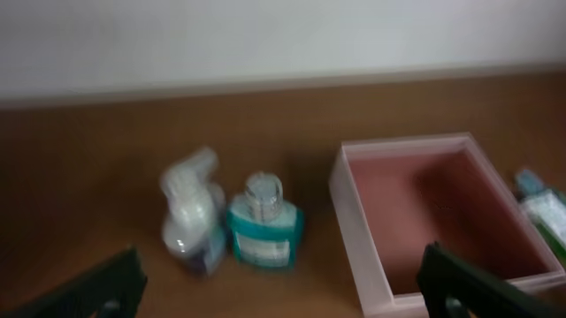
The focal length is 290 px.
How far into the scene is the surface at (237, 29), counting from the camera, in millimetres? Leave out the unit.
515
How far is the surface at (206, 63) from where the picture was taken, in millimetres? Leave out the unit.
559
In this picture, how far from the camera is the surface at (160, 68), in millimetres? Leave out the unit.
551
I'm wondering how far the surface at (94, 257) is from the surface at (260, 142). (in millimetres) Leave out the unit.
284
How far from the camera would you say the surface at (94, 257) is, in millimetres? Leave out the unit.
362
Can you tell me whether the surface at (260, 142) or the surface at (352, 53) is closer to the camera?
surface at (260, 142)
